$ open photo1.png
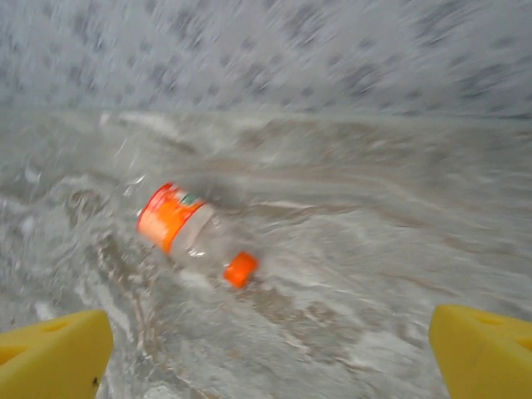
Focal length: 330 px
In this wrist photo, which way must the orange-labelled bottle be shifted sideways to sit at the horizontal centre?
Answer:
right
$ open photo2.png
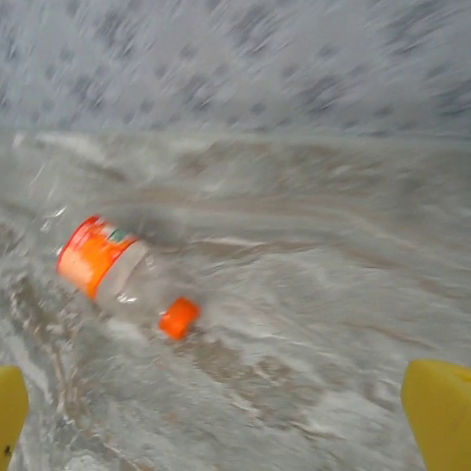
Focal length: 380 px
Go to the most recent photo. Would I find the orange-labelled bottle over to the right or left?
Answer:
left
